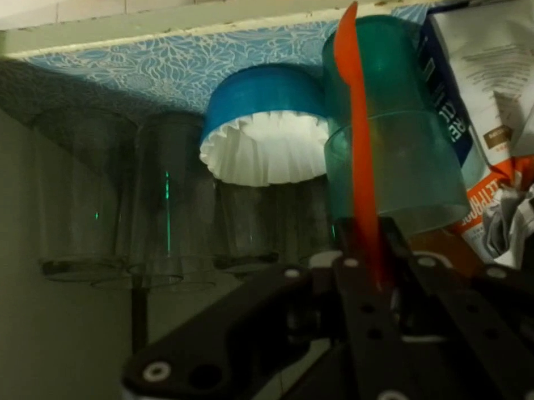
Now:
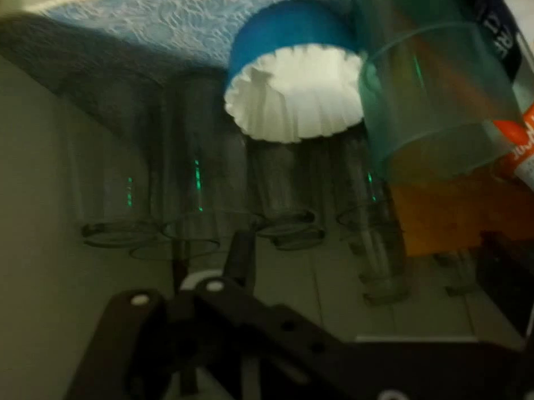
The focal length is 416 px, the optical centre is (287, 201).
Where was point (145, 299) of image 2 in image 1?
on the gripper
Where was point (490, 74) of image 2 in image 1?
[443, 161]
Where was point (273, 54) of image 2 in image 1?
[250, 117]
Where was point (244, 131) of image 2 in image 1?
[215, 176]
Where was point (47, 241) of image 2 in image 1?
[10, 279]
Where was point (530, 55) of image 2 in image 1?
[478, 144]
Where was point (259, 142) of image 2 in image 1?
[230, 184]
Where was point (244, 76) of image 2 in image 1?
[220, 132]
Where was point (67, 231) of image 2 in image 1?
[30, 267]
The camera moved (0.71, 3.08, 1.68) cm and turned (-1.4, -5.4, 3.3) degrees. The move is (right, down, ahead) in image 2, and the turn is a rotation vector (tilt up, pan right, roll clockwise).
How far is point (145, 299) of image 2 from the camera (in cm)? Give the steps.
Same point in image 1: it moves with the camera, so can't triangulate
Depth ≈ 10.6 cm
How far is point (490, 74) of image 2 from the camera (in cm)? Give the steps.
Same point in image 1: (443, 161)
Lens distortion: small
Without the rotation = (443, 161) rotated by (1.4, 5.4, -3.3) degrees = (487, 138)
Disparity in y = 138 - 74 = 64 px
Pixels from centre = 138 - 201 = -63 px
Depth = (focal length × move down - pixels from centre × move ahead) / disparity = (416 × 3.08 - (-63) × 1.68) / 64 = (1281.28 - (-105.84)) / 64 = 1387.12 / 64 = 21.7 cm
